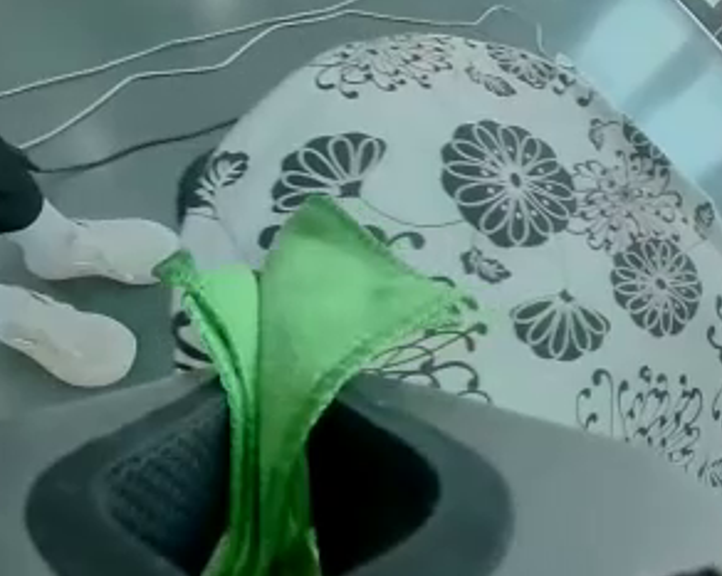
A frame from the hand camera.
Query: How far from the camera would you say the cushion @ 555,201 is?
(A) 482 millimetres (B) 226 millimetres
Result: (B)
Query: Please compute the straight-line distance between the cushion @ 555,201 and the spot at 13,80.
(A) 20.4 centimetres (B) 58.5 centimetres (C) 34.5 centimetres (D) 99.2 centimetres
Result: (D)
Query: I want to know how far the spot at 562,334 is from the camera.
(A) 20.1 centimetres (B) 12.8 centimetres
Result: (A)
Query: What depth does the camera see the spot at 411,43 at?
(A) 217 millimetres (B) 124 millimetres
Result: (A)
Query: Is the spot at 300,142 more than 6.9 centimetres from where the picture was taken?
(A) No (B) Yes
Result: (B)
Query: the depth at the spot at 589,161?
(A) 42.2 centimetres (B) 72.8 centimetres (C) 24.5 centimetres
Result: (C)
